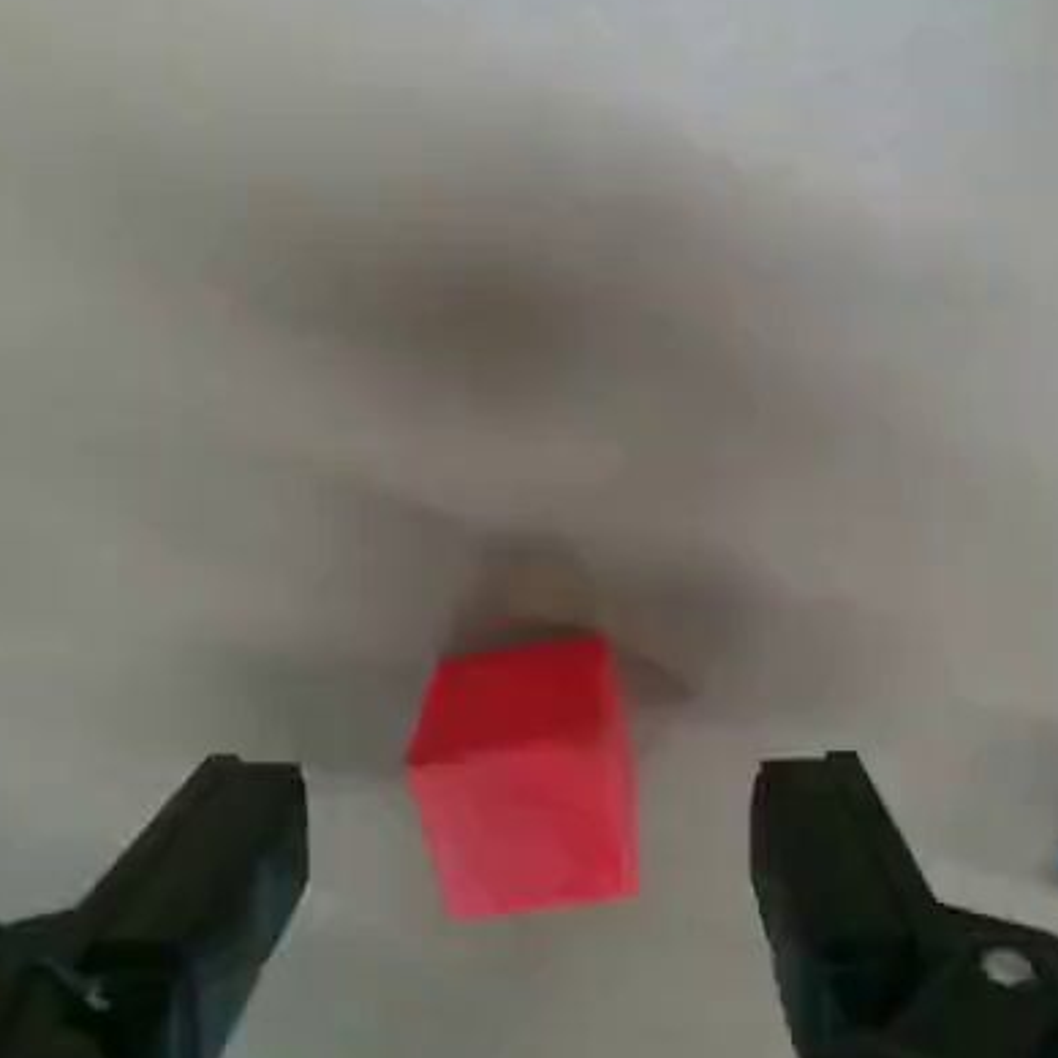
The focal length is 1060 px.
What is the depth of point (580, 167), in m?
0.179
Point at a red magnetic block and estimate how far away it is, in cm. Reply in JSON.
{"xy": [523, 771], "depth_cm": 17.6}
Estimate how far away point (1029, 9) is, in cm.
17.0
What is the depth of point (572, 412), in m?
0.193
